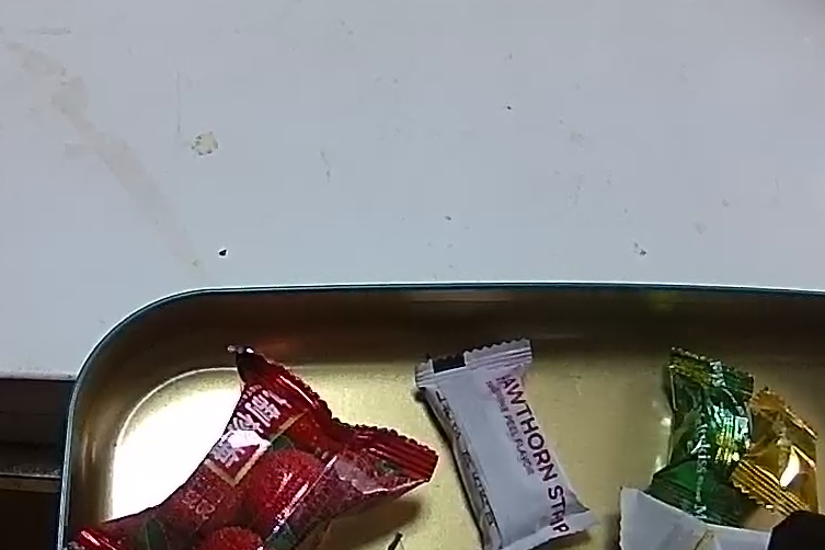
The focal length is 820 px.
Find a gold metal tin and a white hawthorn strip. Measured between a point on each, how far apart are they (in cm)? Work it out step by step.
Gold metal tin: pixel (631, 314), depth ≈ 24.8 cm
White hawthorn strip: pixel (510, 451), depth ≈ 23.0 cm
Gap across the image ≈ 6.2 cm
Depth gap = 24.8 − 23.0 = 1.8 cm
Total distance = √(gap across the image² + depth gap²) = √(6.2² + 1.8²) = 6.5 cm
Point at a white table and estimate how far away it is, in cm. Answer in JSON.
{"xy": [249, 50], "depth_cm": 32.7}
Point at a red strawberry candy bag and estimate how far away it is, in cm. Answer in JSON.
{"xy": [270, 499], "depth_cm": 19.6}
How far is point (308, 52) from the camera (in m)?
0.329
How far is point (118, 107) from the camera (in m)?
0.308
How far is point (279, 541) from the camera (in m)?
0.194
